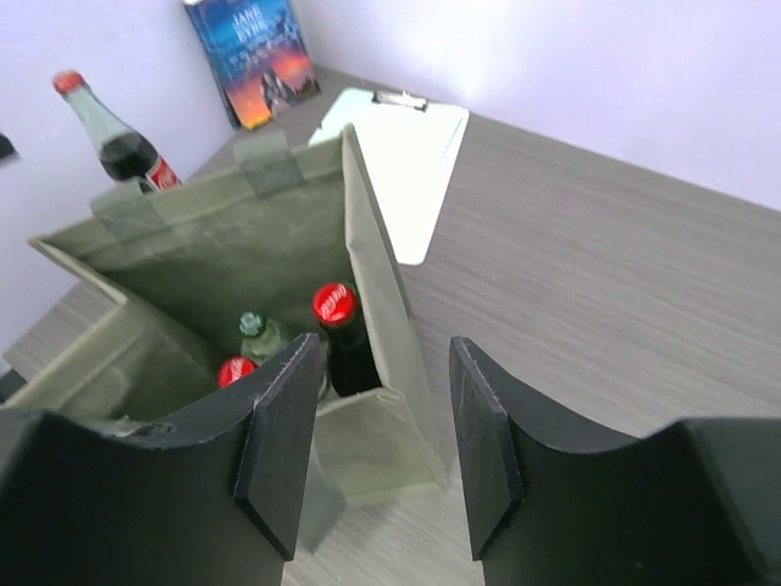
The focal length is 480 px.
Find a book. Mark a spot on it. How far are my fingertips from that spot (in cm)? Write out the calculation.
Where the fingertips would meet: pixel (383, 350), depth ≈ 14.9 cm
Book: pixel (250, 49), depth ≈ 74.4 cm
Ahead = object depth - fingertip depth = 74.4 - 14.9 = 59.5 cm
Right of the fingertips ≈ -21.9 cm
Down from the fingertips ≈ -39.9 cm
Distance = √(ahead² + right² + down²) = √(59.5² + (-21.9)² + (-39.9)²) = 74.9 cm
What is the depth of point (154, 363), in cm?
34.8
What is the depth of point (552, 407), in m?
0.090
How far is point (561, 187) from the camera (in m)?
0.667
